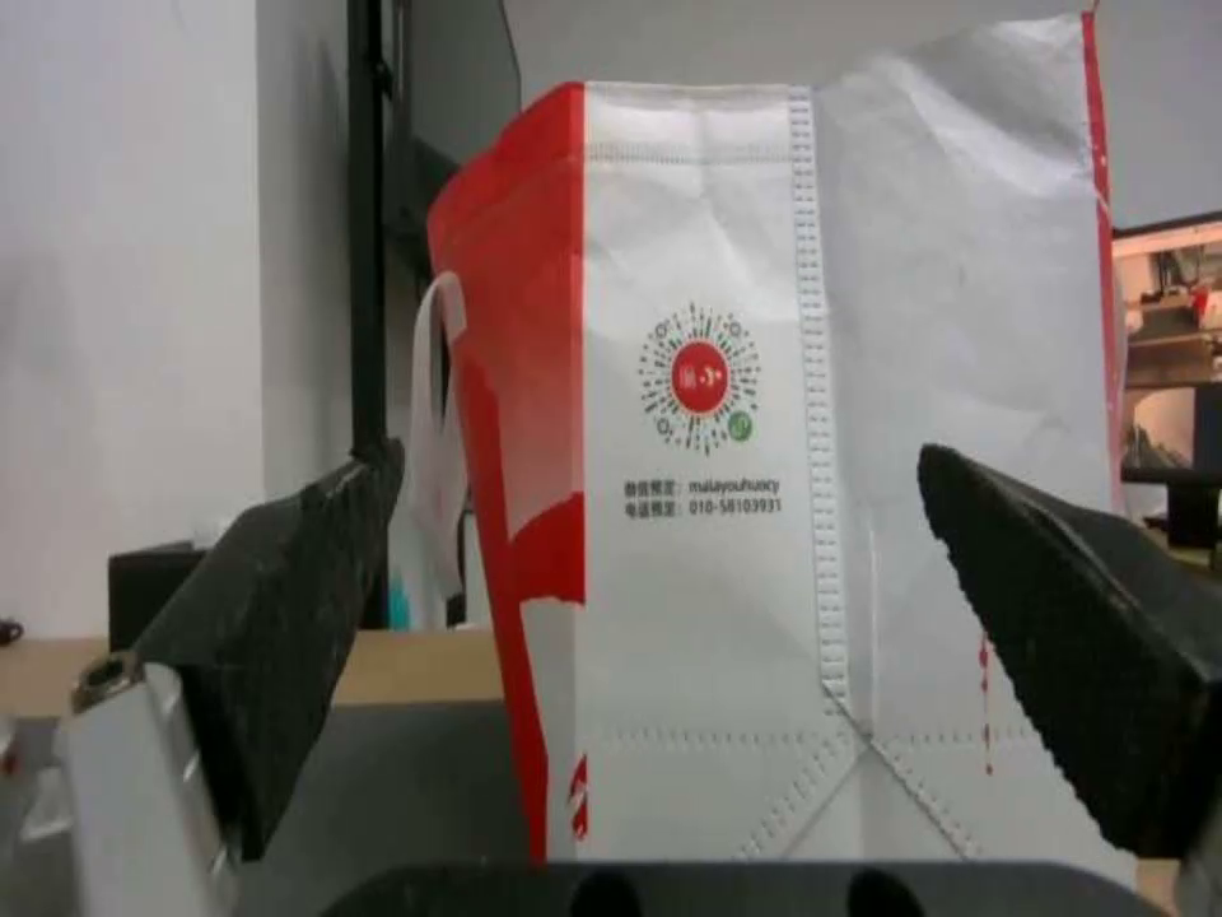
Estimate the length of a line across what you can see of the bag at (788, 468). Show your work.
True size ≈ 25.6 cm
Edges: (472, 489), (1109, 448)
Size in the image = √((1109 − 472)² + (489 − 448)²) = 638 px
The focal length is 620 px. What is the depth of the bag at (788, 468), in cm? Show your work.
Depth = focal length × true size / size in the image = 620 × 25.6 / 638 = 24.9 cm
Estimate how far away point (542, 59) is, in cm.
285.7
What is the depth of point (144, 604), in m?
0.692
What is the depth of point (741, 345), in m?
0.240
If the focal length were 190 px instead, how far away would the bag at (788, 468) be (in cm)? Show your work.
Depth = focal length × true size / size in the image = 190 × 25.6 / 638 = 7.6 cm
